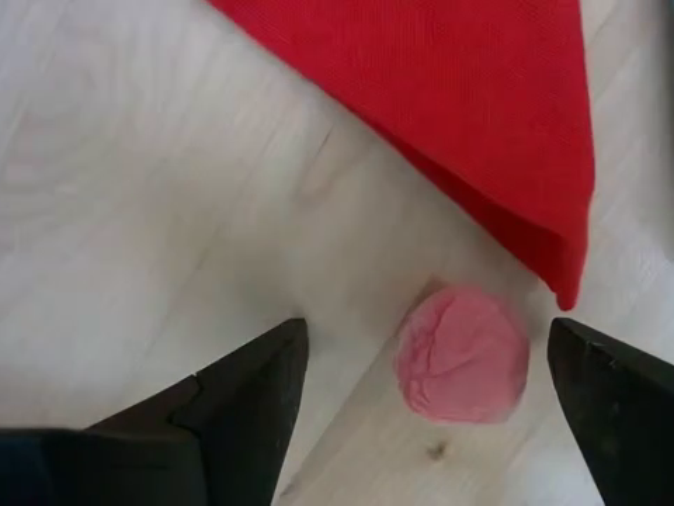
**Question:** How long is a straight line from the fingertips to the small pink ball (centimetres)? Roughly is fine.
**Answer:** 2

